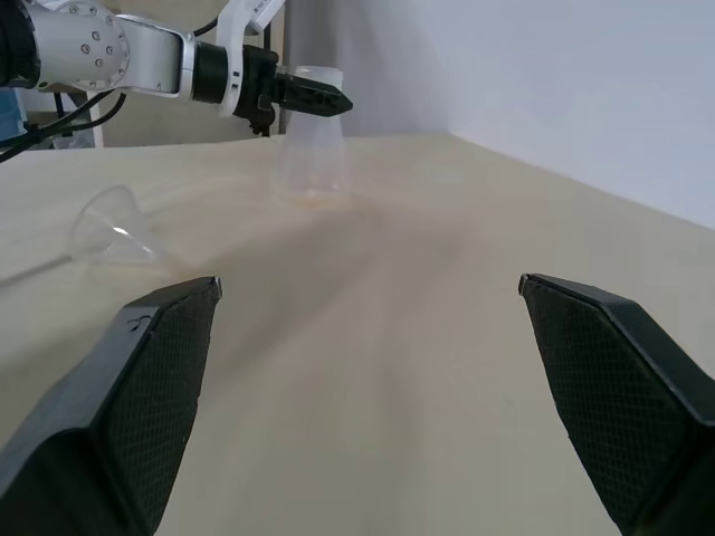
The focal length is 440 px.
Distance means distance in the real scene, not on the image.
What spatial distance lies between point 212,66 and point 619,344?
36.8 cm

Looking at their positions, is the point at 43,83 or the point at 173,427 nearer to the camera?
the point at 173,427

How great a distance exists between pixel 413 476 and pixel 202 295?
0.488ft

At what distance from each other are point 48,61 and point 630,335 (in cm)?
36.0

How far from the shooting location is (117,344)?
2.60 inches

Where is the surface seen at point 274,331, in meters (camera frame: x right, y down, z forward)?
(-0.050, 0.041, 0.287)

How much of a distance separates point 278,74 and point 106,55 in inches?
5.27

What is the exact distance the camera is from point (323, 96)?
16.07 inches

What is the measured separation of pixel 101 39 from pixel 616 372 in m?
0.366

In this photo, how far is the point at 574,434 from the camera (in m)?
0.079

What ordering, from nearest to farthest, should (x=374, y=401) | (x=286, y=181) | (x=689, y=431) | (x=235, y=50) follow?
1. (x=689, y=431)
2. (x=374, y=401)
3. (x=235, y=50)
4. (x=286, y=181)

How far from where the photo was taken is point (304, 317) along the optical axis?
11.94 inches

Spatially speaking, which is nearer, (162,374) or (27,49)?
(162,374)

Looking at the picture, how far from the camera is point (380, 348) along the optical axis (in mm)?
279

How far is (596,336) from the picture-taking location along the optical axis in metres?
0.073

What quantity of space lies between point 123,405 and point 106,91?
1.135 ft

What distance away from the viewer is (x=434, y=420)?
0.229 meters

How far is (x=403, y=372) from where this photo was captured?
0.262 m

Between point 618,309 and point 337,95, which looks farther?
point 337,95

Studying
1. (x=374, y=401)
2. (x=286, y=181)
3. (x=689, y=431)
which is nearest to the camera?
(x=689, y=431)

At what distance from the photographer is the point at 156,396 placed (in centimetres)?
6.9

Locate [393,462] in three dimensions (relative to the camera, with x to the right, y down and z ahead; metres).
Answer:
(0.019, 0.091, 0.204)

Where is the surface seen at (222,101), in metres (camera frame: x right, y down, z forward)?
(-0.107, -0.138, 0.364)
